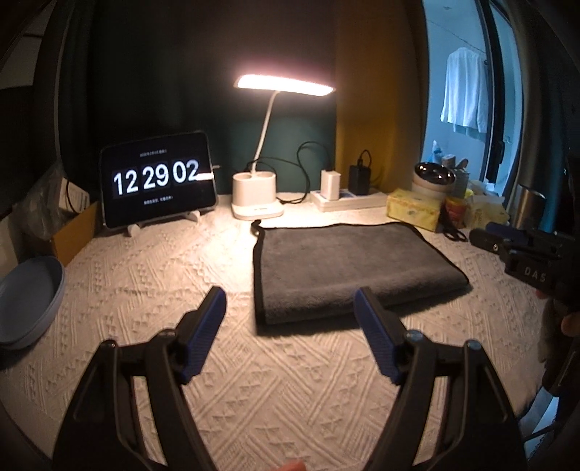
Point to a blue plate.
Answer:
(29, 301)

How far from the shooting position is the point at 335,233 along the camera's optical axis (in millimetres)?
371

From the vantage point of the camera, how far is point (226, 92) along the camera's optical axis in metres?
0.399

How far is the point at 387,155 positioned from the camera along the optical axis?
510mm

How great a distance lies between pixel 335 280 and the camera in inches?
10.22

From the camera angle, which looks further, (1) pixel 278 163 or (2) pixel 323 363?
(1) pixel 278 163

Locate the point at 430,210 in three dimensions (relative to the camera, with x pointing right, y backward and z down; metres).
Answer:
(0.289, -0.384, -0.049)

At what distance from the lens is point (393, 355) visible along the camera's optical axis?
0.066 metres

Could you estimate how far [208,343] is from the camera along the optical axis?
0.283 ft

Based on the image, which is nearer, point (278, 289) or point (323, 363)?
point (323, 363)

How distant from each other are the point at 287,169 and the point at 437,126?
7.186 feet

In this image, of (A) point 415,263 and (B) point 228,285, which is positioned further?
(A) point 415,263

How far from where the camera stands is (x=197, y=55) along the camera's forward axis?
0.337 metres

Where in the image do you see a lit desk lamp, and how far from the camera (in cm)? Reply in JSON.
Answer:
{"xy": [257, 203], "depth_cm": 46.2}

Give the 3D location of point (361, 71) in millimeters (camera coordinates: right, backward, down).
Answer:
(175, -403, -388)

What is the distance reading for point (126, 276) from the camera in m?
0.253

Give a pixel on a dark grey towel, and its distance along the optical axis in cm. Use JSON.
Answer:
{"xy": [348, 268], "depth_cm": 28.3}

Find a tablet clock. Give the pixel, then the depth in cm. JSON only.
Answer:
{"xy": [158, 183], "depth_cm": 38.6}

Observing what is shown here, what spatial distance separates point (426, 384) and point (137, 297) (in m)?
0.292

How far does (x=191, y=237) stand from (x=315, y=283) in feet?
0.753

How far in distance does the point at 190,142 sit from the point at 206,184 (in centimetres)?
10.4
